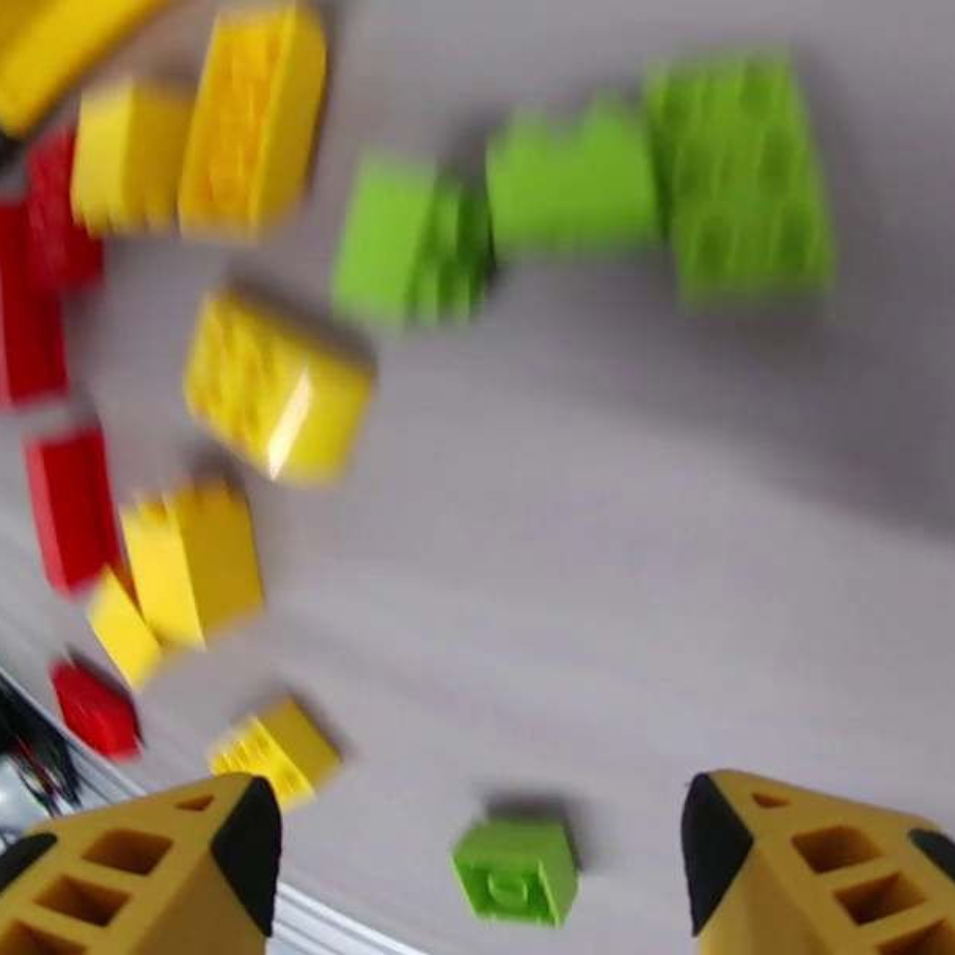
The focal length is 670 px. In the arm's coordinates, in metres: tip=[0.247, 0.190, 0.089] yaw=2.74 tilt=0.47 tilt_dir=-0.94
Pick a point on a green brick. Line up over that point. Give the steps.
Green brick: at (515, 867)
Spot straight below the gripper: (632, 610)
Error right in the picture: about -0.022 m
Error up in the picture: about -0.081 m
Picture right, in the arm's axes = (cos(yaw), sin(yaw)) = (cos(2.74), sin(2.74)) = (-0.920, 0.391)
Picture up, in the arm's axes = (-sin(yaw), cos(yaw)) = (-0.391, -0.920)
Move = error right * picture right + error up * picture up = -0.022 * (-0.920, 0.391) + (-0.081) * (-0.391, -0.920) = (0.052, 0.066) m
Target = tip + move = (0.247, 0.190) + (0.052, 0.066) = (0.299, 0.256) m
Distance to move = sqrt(0.052^2 + 0.066^2) = 0.084 m
Lined up before the move (within 0.02 m)? 0.084 >= 0.02, so no
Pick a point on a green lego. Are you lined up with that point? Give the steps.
Green lego: at (567, 190)
Spot straight below the gripper: (632, 610)
Error right in the picture: about -0.006 m
Error up in the picture: about 0.093 m
Picture right, in the arm's axes = (cos(yaw), sin(yaw)) = (cos(2.74), sin(2.74)) = (-0.920, 0.391)
Picture up, in the arm's axes = (-sin(yaw), cos(yaw)) = (-0.391, -0.920)
Move = error right * picture right + error up * picture up = -0.006 * (-0.920, 0.391) + 0.093 * (-0.391, -0.920) = (-0.031, -0.088) m
Target = tip + move = (0.247, 0.190) + (-0.031, -0.088) = (0.216, 0.102) m
Distance to move = sqrt((-0.031)^2 + (-0.088)^2) = 0.093 m
Lined up (within 0.02 m)? 0.093 >= 0.02, so no
